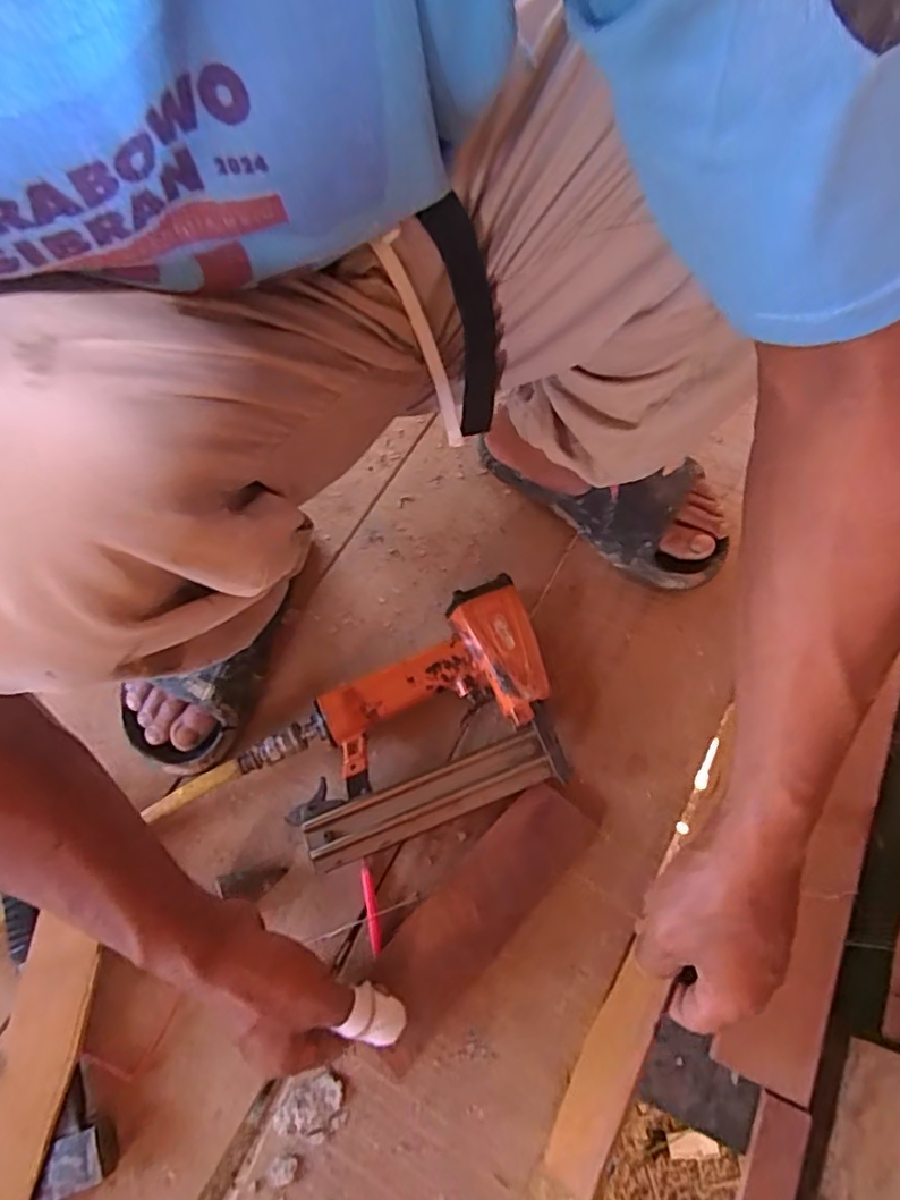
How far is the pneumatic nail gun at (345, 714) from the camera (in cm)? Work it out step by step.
Edges: (241, 773), (542, 655)
Real span across the view ≈ 26.8 cm
Span in pixels = √((542 - 241)² + (773 - 655)²) = 323 px
Focal length ≈ 670 px
Distance = focal length × real span / span in pixels = 670 × 26.8 / 323 = 55.6 cm
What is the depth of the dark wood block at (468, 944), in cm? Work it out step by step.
Edges: (581, 809), (379, 1057)
Real span across the view ≈ 24.2 cm
Span in pixels = √((581 - 379)² + (1057 - 809)²) = 320 px
Distance = focal length × real span / span in pixels = 670 × 24.2 / 320 = 50.7 cm
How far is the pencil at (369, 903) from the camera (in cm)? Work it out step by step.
Edges: (364, 860), (377, 956)
Real span across the view ≈ 7.6 cm
Span in pixels = √((377 - 364)² + (956 - 860)²) = 97 px
Distance = focal length × real span / span in pixels = 670 × 7.6 / 97 = 52.5 cm
